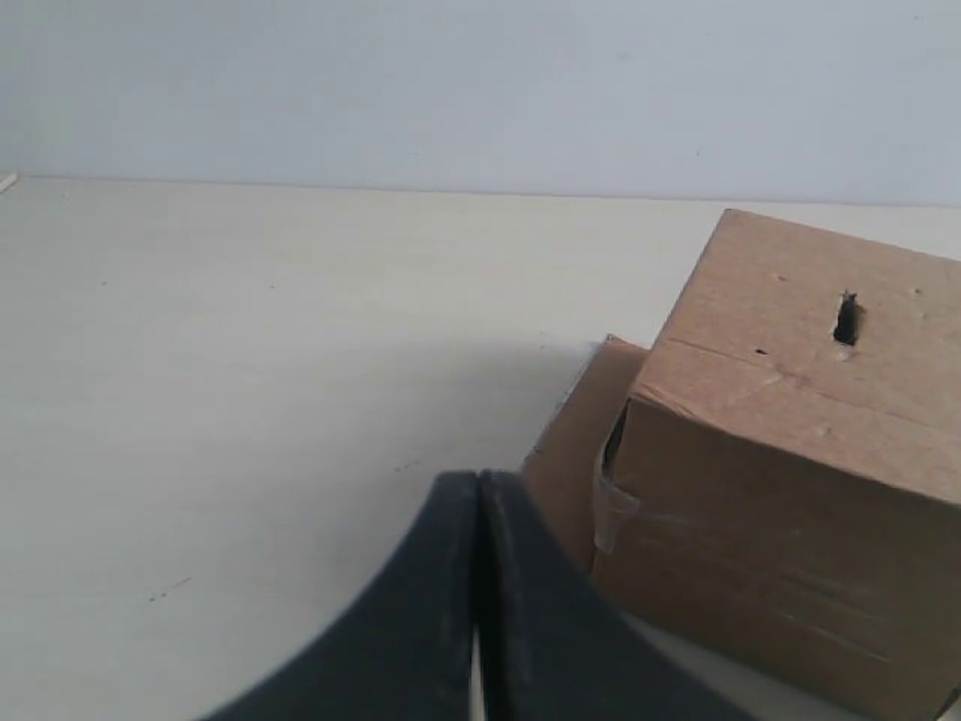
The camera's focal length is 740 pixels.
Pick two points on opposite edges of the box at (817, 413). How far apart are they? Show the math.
True span: about 21.2 cm
Edges: (757, 667), (859, 239)
Span in pixels = sqrt((859 - 757)^2 + (667 - 239)^2) = 440 px
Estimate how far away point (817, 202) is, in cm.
69.9
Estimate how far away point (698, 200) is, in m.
0.687
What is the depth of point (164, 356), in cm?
45.3
